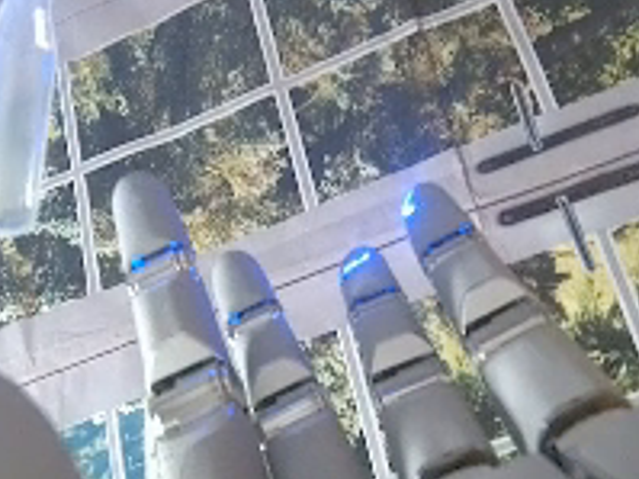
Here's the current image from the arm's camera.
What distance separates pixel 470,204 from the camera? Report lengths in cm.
Roughly 55.1cm
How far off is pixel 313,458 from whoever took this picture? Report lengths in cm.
Roughly 12.4cm
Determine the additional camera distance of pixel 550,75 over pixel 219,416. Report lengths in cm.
Roughly 45.6cm
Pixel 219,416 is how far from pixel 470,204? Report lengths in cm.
Roughly 45.1cm
